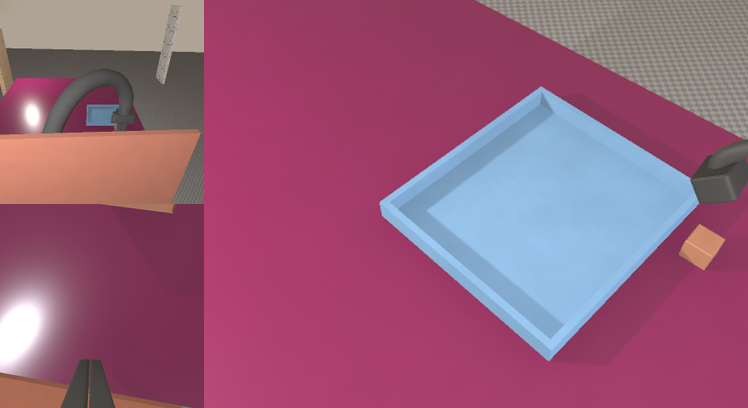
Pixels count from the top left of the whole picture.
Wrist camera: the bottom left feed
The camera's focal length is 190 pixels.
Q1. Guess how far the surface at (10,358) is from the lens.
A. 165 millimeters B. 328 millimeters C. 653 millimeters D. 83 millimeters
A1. A. 165 millimeters

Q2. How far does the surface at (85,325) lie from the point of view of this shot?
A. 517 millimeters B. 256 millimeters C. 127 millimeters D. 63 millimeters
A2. C. 127 millimeters

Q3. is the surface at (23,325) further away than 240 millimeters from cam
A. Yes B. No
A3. B. No

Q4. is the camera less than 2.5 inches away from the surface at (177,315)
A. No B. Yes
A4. A. No

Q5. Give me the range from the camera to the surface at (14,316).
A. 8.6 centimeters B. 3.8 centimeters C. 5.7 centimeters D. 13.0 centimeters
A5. D. 13.0 centimeters

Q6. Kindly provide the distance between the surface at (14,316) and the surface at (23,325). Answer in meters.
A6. 0.010 meters.

